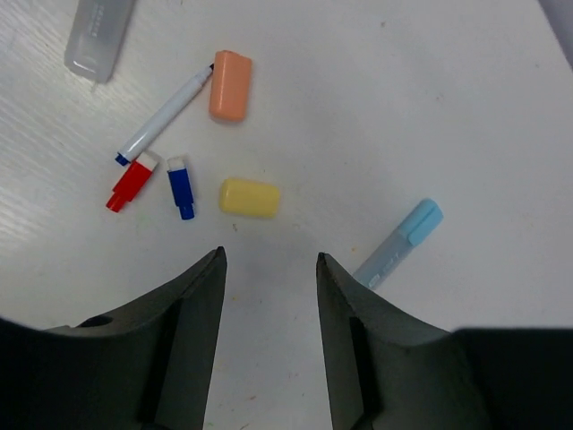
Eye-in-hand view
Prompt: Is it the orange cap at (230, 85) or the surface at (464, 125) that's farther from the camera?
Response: The surface at (464, 125)

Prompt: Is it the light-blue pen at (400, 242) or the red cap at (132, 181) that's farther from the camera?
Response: The light-blue pen

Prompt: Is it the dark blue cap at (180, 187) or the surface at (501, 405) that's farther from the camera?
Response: The dark blue cap at (180, 187)

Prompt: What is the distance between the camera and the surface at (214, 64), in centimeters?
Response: Around 22.0cm

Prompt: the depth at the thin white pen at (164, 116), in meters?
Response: Around 0.221m

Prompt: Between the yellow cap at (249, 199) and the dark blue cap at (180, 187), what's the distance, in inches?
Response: Around 1.8in

